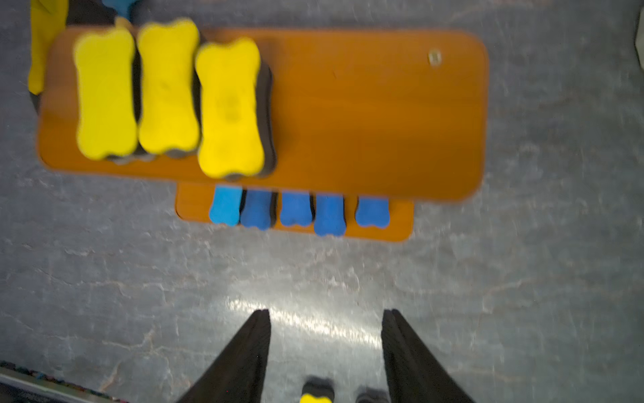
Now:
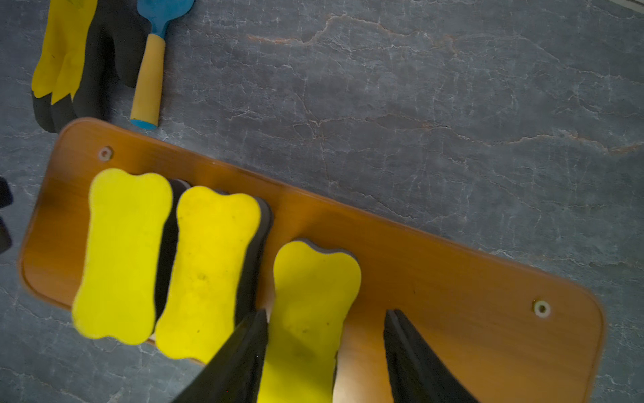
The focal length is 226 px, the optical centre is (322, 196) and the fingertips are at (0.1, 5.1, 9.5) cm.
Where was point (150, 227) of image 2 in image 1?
[121, 67]
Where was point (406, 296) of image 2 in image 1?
[328, 81]
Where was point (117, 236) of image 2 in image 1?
[99, 80]
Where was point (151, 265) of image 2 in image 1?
[127, 92]
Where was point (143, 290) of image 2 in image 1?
[125, 111]
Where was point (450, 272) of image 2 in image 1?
[359, 52]
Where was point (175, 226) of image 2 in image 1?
[139, 59]
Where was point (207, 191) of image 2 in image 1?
[156, 27]
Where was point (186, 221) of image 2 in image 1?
[145, 51]
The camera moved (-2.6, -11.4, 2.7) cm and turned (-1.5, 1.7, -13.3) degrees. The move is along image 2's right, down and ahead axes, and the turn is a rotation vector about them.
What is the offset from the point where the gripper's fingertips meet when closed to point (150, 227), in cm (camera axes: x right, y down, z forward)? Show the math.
Match in image 1: (121, 67)
Lens distortion: small
Corrected for the turn = (121, 67) rotated by (1.5, -1.7, 13.3) degrees = (143, 10)
Disparity in y = 10 − 227 = -217 px
Pixels from centre = 10 − 196 = -186 px
Depth = (focal length × move down − pixels from centre × move ahead) / disparity = (226 × (-11.4) − (-186) × 2.7) / (-217) = (-2576.4 − (-502.2)) / (-217) = -2074.2 / (-217) = 9.6 cm
Right of the camera = (x − centre x) × depth / focal length = (150 − 322) × 9.6 / 226 = -7.3 cm
Down from the camera = (y − centre y) × depth / focal length = (227 − 196) × 9.6 / 226 = 1.3 cm
From the fingertips = (right, down, depth) − fingertips = (-7.3, 1.3, 9.6) − (0.1, 5.1, 9.5) = (-7.4, -3.8, 0.1) cm
Between the fingers? no
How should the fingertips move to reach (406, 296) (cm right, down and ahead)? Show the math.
Match in image 1: (328, 81)
Lens distortion: small
Corrected for the turn = (328, 81) rotated by (1.5, -1.7, 13.3) degrees = (349, 78)
Disparity in y = 78 − 296 = -218 px
Pixels from centre = 78 − 196 = -118 px
Depth = (focal length × move down − pixels from centre × move ahead) / disparity = (226 × (-11.4) − (-118) × 2.7) / (-218) = (-2576.4 − (-318.6)) / (-218) = -2257.8 / (-218) = 10.4 cm
Right of the camera ≈ 3.8 cm
Down from the camera ≈ 4.3 cm
From the fingertips = (right, down, depth) − fingertips = (3.8, 4.3, 10.4) − (0.1, 5.1, 9.5) = (3.7, -0.8, 0.9) cm
Between the fingers? maybe
